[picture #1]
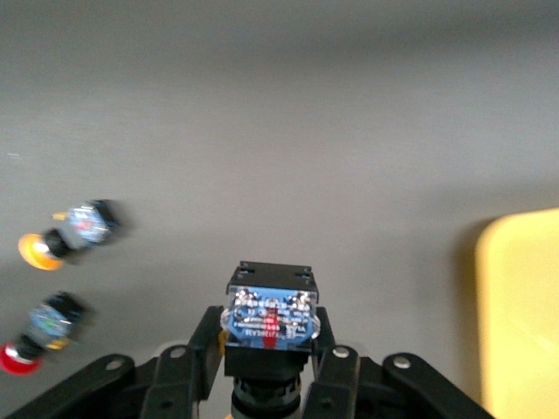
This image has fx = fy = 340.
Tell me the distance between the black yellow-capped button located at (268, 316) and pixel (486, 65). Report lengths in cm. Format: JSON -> {"estimate_cm": 33.3}
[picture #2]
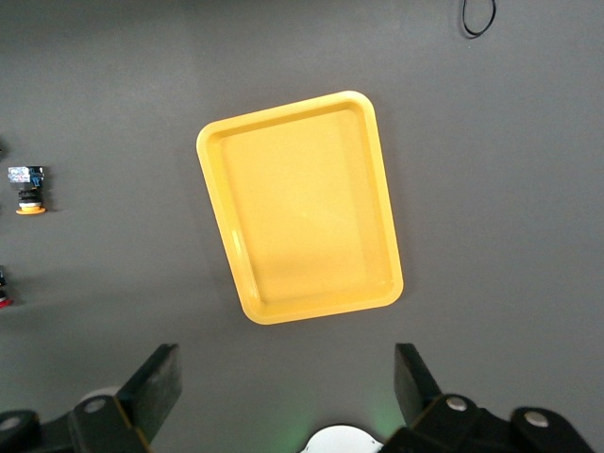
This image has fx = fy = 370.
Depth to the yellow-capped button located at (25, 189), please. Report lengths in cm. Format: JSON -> {"estimate_cm": 59.1}
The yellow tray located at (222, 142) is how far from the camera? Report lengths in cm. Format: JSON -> {"estimate_cm": 56.4}
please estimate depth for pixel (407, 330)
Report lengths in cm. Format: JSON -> {"estimate_cm": 62.3}
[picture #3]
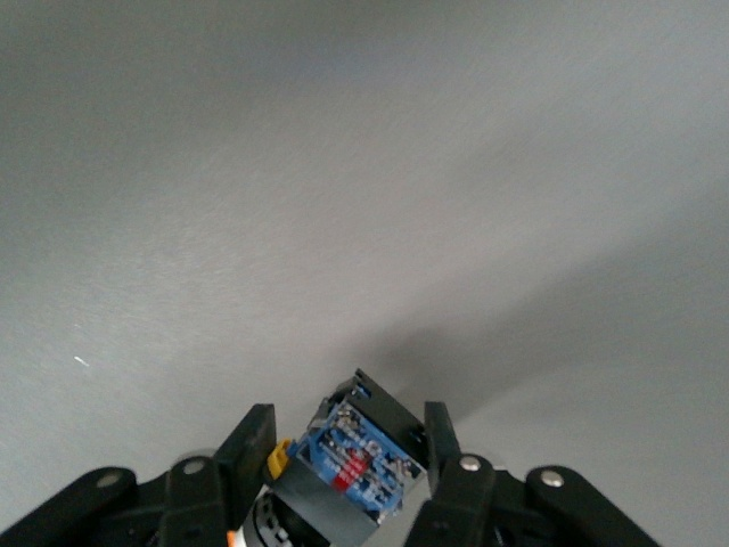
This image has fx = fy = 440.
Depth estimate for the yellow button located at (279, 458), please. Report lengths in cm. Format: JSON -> {"estimate_cm": 13.4}
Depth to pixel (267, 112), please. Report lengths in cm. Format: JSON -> {"estimate_cm": 19.5}
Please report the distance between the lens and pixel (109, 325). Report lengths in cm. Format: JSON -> {"estimate_cm": 21.3}
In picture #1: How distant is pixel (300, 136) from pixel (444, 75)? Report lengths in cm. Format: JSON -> {"estimate_cm": 15.0}
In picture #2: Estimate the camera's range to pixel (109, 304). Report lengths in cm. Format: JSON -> {"estimate_cm": 66.2}
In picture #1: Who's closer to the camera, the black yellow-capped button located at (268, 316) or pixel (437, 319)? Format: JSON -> {"estimate": "black yellow-capped button located at (268, 316)"}
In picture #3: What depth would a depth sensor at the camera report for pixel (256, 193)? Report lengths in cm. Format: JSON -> {"estimate_cm": 19.9}
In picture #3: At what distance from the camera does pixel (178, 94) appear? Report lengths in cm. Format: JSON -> {"estimate_cm": 19.7}
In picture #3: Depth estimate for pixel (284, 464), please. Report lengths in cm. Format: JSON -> {"estimate_cm": 13.2}
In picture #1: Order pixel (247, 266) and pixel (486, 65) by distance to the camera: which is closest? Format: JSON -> {"estimate": "pixel (247, 266)"}
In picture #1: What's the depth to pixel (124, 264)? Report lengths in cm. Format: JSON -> {"estimate_cm": 34.5}
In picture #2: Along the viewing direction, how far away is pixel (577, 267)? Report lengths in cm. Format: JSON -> {"estimate_cm": 56.8}
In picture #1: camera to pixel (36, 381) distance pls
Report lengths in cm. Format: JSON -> {"estimate_cm": 36.4}
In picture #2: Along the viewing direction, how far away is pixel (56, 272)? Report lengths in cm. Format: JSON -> {"estimate_cm": 65.4}
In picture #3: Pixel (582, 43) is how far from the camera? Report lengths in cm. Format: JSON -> {"estimate_cm": 18.1}
